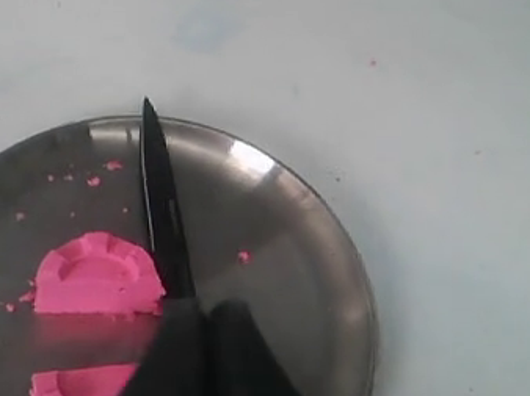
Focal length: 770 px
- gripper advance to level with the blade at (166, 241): 316 mm
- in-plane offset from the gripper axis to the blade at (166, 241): left 21 mm / down 143 mm
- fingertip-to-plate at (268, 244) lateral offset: right 42 mm
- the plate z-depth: 478 mm
